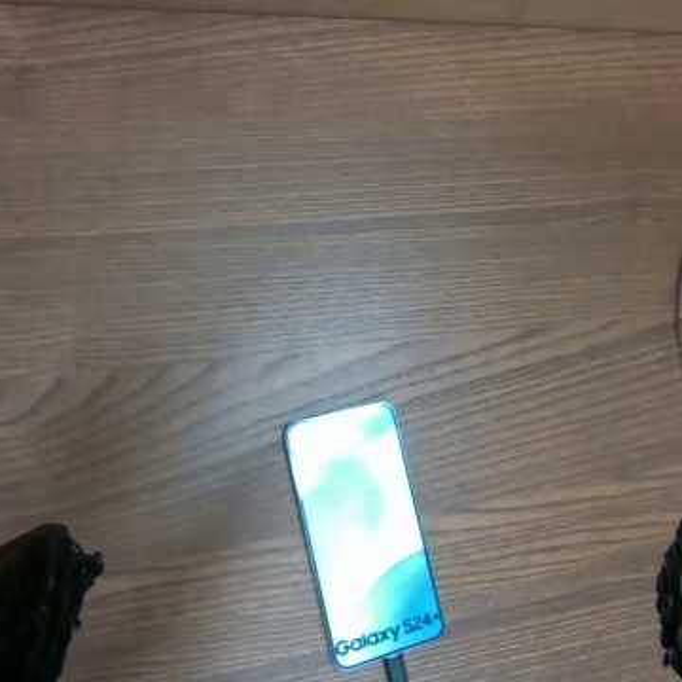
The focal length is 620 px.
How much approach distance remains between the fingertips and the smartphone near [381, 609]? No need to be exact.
208 mm
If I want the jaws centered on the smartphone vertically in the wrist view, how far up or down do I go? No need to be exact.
down 255 mm
